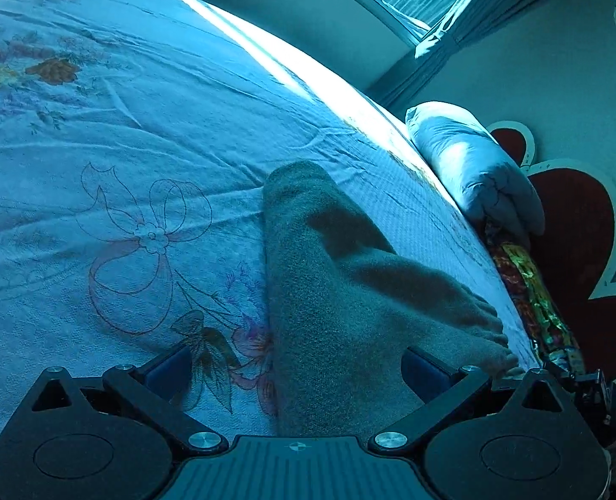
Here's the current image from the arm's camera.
**What's the camera depth reading for the point at x=111, y=282? Measure in m. No need to be exact. Tell me briefly.**
Looks like 0.13 m.

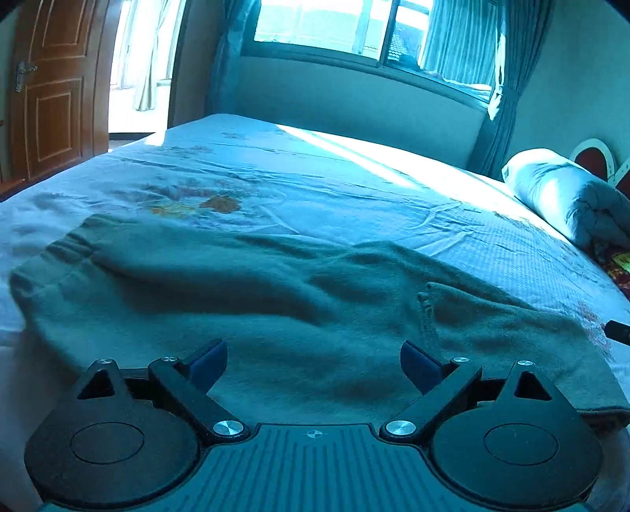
**What's the camera depth reading for the point at x=532, y=271? Measure in m. No need to be exact. Tell me briefly.**
Looks like 0.42 m.

